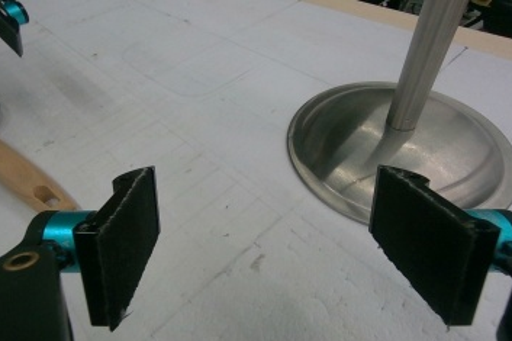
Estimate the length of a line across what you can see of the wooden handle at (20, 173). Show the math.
True span ~ 2.1 cm
Endpoints: (9, 187), (30, 163)
Apparent span = sqrt((30 - 9)**2 + (187 - 163)**2) = 32 px
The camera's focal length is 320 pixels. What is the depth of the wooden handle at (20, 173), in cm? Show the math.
Distance = focal length * true span / apparent span = 320 * 2.1 / 32 = 21.0 cm
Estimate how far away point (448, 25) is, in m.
0.15
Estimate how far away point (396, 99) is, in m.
0.19
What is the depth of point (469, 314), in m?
0.07
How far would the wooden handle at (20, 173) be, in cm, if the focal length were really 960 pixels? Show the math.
Distance = focal length * true span / apparent span = 960 * 2.1 / 32 = 63.0 cm
